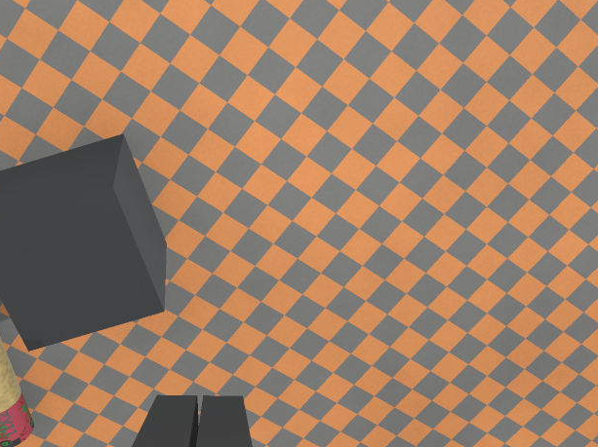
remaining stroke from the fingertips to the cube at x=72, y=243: 5.4 cm
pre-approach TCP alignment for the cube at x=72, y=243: left by 3.4 cm, up by 0.1 cm
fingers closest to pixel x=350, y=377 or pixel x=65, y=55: pixel x=65, y=55
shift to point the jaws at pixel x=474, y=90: right by 6.7 cm, up by 2.2 cm
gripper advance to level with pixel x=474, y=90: 10.1 cm
